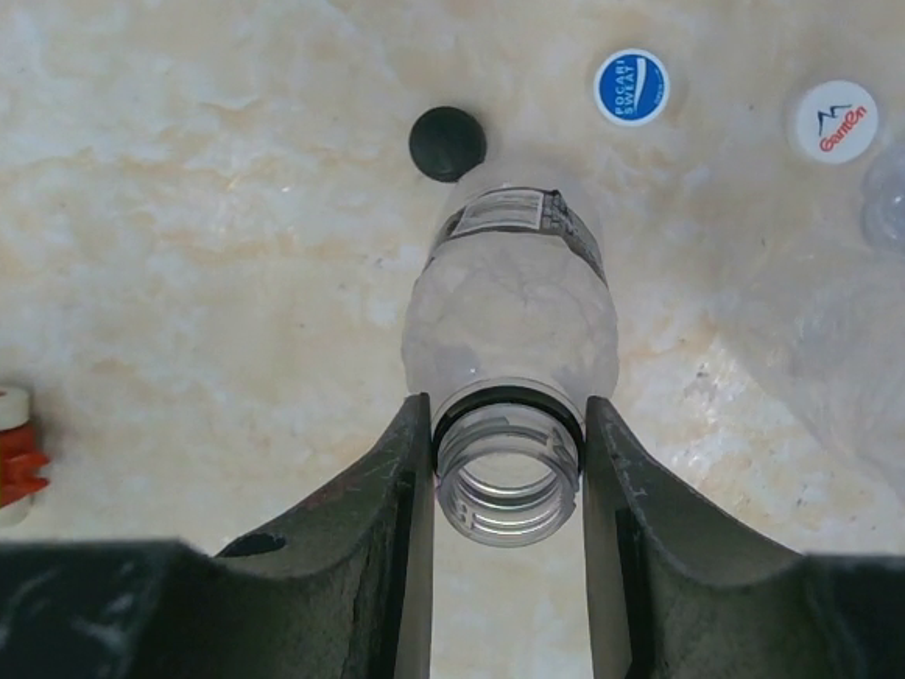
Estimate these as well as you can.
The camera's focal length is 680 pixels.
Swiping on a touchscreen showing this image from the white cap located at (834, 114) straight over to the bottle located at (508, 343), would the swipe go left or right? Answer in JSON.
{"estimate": "left"}
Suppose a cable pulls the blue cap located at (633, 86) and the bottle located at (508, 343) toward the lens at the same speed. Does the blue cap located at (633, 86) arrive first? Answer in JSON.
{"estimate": "no"}
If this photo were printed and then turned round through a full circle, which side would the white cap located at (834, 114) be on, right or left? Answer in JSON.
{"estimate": "right"}
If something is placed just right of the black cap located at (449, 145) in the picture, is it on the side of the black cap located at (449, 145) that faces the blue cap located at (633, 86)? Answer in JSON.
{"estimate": "yes"}
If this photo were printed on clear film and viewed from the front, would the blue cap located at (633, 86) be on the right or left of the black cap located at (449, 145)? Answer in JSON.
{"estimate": "right"}
